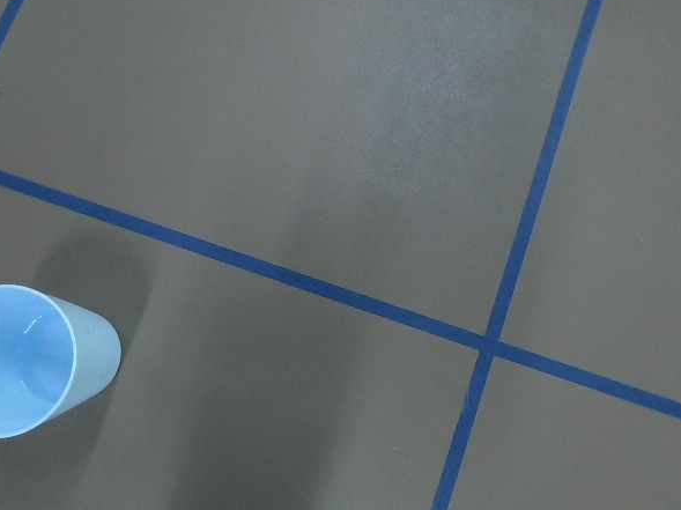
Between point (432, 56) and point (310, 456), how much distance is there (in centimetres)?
29.1

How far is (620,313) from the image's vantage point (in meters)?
0.360

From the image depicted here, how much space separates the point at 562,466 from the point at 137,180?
1.131 feet

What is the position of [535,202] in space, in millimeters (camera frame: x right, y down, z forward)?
(137, -36, 371)

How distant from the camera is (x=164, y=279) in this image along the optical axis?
0.363m

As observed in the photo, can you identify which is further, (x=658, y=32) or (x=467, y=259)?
(x=658, y=32)

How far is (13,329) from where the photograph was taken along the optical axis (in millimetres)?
327

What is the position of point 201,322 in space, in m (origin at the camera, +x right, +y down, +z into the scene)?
(-0.093, 0.045, 0.358)

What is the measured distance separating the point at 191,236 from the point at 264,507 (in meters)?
0.184

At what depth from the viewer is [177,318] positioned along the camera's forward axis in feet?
1.177

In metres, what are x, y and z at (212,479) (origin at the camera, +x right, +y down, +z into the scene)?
(-0.083, 0.144, 0.343)

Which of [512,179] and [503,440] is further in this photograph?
[512,179]

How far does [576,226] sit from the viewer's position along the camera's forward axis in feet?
1.211

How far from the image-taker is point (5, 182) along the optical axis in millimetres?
372

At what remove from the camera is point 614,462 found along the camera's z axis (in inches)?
13.62

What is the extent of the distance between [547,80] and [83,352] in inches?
13.85

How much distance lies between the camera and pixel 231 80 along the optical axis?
0.384 meters

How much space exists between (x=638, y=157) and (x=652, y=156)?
0.010 metres

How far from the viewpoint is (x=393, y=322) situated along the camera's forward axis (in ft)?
1.178

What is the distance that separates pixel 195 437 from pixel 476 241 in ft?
0.750
